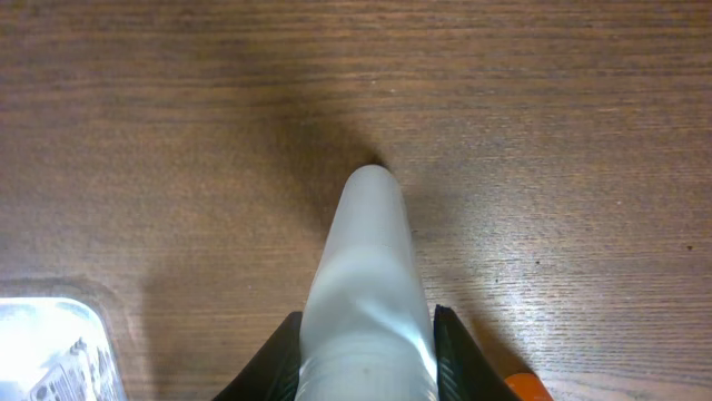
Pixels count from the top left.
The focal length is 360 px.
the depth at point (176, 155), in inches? ~6 inches
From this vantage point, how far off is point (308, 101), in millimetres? ~154 millimetres
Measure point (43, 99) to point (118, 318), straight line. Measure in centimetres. ~11 centimetres
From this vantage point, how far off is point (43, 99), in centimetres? ~15 centimetres
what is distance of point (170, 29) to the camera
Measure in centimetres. ~14 centimetres
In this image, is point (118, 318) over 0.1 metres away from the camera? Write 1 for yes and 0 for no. 1
